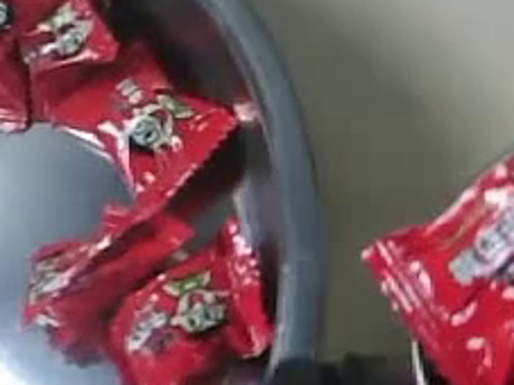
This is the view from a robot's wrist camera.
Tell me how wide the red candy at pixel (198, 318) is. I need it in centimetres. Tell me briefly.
Width-wise, the red candy at pixel (198, 318) comes in at 2.3 centimetres.
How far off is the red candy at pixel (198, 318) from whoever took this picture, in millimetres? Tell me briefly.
Looking through the camera, the red candy at pixel (198, 318) is about 233 millimetres away.
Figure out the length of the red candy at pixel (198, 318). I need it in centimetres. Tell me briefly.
The longest visible dimension of the red candy at pixel (198, 318) is 3.6 centimetres.
